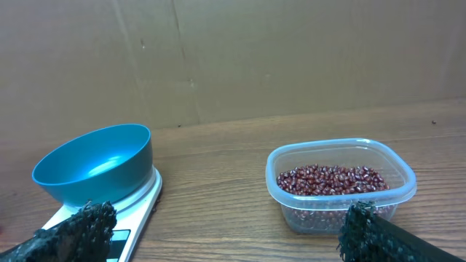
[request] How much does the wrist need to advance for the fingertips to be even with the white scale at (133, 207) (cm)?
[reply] 19.4 cm
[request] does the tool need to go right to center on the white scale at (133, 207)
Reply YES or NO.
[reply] NO
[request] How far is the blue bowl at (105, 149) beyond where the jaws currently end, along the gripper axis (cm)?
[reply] 30.4 cm
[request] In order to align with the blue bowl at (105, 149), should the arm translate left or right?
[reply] Left
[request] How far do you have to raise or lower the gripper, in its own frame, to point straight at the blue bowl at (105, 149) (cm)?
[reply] 14.1 cm down
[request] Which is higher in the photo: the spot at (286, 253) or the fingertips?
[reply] The fingertips
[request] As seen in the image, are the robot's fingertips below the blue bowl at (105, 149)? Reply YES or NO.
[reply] YES
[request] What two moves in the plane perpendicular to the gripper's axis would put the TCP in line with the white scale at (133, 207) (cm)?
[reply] 14.4 cm to the left, 17.6 cm down
